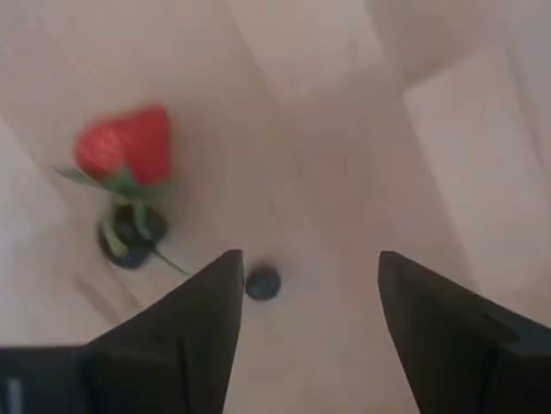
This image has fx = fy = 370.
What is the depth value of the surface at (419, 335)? About 3.1 inches.
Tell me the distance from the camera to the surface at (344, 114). About 5.8 inches.
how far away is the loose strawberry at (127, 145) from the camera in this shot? About 4.8 inches.
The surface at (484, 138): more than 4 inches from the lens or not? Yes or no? Yes.
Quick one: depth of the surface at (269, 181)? About 6.1 inches.
